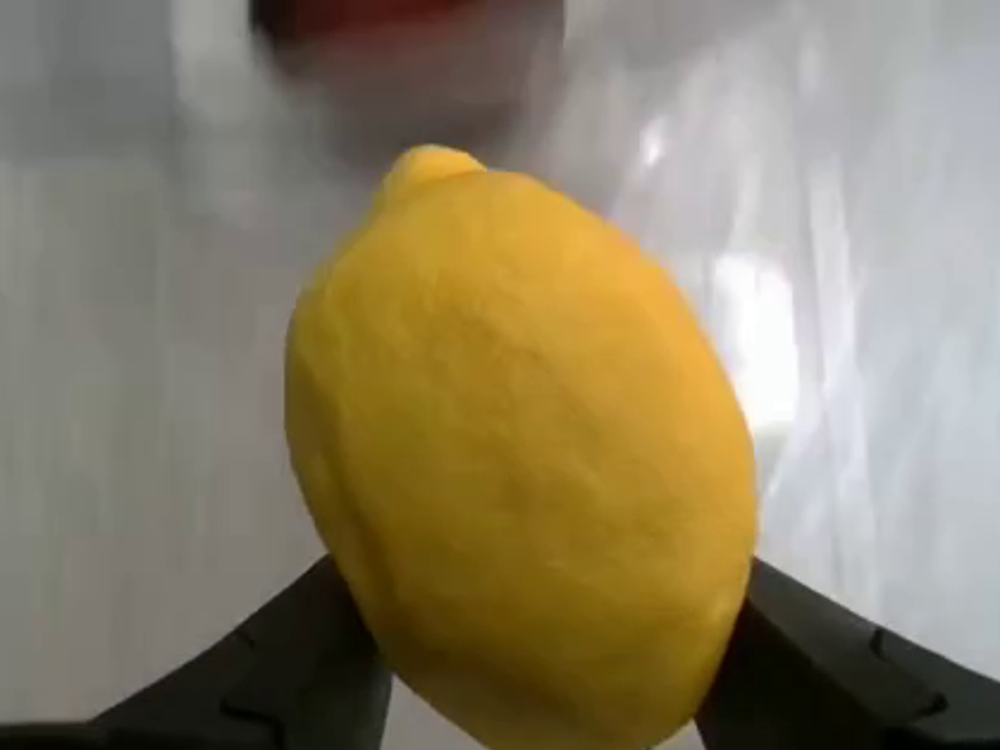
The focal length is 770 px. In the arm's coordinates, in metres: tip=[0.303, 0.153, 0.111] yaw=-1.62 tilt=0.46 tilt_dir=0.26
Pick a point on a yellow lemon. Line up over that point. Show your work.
Yellow lemon: at (521, 455)
Going straight down, the gripper lands at: (526, 564)
Offset right in the picture ≈ 0.001 m
Offset up in the picture ≈ 0.014 m
Picture right, in the arm's axes = (cos(yaw), sin(yaw)) = (cos(-1.62), sin(-1.62)) = (-0.049, -0.999)
Picture up, in the arm's axes = (-sin(yaw), cos(yaw)) = (0.999, -0.049)
Move = offset right * picture right + offset up * picture up = 0.001 * (-0.049, -0.999) + 0.014 * (0.999, -0.049) = (0.014, -0.002) m
Goal = tip + move = (0.303, 0.153) + (0.014, -0.002) = (0.317, 0.151) m
Length of the move = sqrt(0.014^2 + (-0.002)^2) = 0.014 m
Lined up before the move (within 0.02 m)? 0.014 < 0.02, so yes
